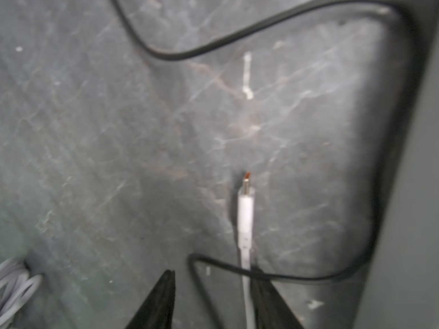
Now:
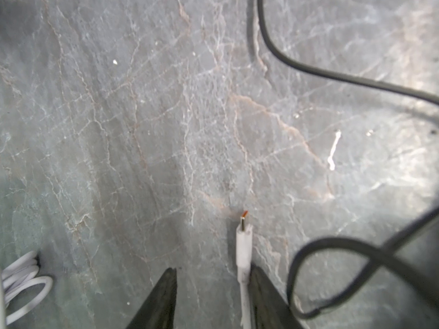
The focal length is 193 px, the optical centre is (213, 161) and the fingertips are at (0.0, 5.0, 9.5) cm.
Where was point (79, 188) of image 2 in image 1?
[35, 189]
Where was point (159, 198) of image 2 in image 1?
[104, 178]
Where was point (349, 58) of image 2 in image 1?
out of view
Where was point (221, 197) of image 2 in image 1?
[157, 159]
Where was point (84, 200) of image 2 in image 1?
[43, 200]
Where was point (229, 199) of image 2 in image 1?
[164, 159]
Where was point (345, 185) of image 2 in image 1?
[266, 111]
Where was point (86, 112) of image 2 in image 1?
[13, 112]
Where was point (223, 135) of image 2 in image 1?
[140, 95]
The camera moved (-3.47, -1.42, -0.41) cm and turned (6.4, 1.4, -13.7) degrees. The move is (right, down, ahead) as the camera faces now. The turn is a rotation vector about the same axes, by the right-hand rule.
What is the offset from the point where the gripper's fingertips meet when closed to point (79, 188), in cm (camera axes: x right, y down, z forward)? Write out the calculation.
Same point in image 1: (35, 189)
Lens distortion: small
Corrected for the turn = (35, 189) rotated by (-6.4, -1.4, 13.7) degrees = (20, 167)
Disparity in x = 20 - 79 = -59 px
Pixels from centre = 20 - 213 = -193 px
Depth = (focal length * move right - pixels from centre * move ahead) / disparity = (193 * (-3.47) - (-193) * (-0.41)) / (-59) = (-669.71 - 79.13) / (-59) = -748.84 / (-59) = 12.7 cm
Right of the camera ~ -8.8 cm
Down from the camera ~ 1.6 cm
Offset = (right, down, depth) - fingertips = (-8.8, 1.6, 12.7) - (0.0, 5.0, 9.5) = (-8.8, -3.4, 3.2) cm
Between the fingers? no
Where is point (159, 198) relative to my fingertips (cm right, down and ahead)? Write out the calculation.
Same point in image 1: (104, 178)
Lens distortion: small
Corrected for the turn = (104, 178) rotated by (-6.4, -1.4, 13.7) degrees = (93, 173)
Disparity in x = 93 - 159 = -66 px
Pixels from centre = 93 - 213 = -120 px
Depth = (focal length * move right - pixels from centre * move ahead) / disparity = (193 * (-3.47) - (-120) * (-0.41)) / (-66) = (-669.71 - 49.2) / (-66) = -718.91 / (-66) = 10.9 cm
Right of the camera = (x - centre x) * depth / focal length = (159 - 213) * 10.9 / 193 = -3.0 cm
Down from the camera = (y - centre y) * depth / focal length = (198 - 161) * 10.9 / 193 = 2.1 cm
Offset = (right, down, depth) - fingertips = (-3.0, 2.1, 10.9) - (0.0, 5.0, 9.5) = (-3.0, -2.9, 1.4) cm
Between the fingers? no
